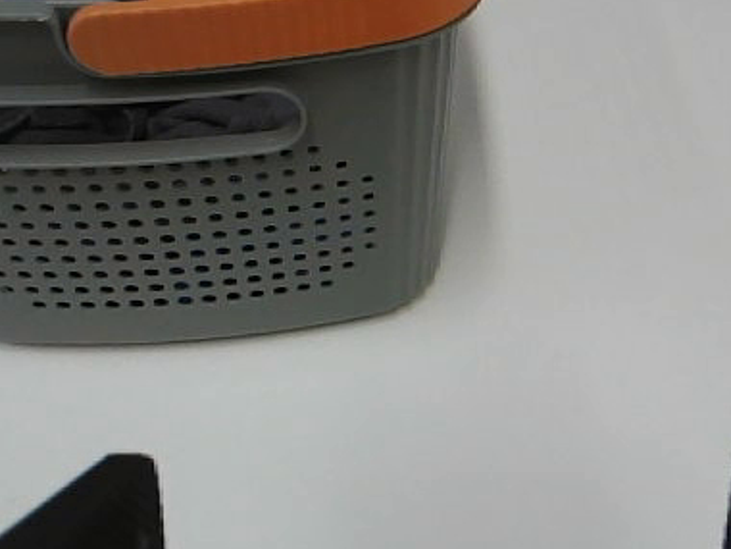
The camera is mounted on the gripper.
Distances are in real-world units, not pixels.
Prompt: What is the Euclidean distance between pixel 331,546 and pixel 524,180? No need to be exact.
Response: Approx. 0.23 meters.

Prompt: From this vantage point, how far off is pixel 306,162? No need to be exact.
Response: Approx. 0.36 meters.

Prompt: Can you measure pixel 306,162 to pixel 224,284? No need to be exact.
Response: Approx. 0.08 meters.

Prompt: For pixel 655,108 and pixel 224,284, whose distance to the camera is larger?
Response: Pixel 655,108.

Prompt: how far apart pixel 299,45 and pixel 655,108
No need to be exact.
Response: Approx. 0.31 meters.

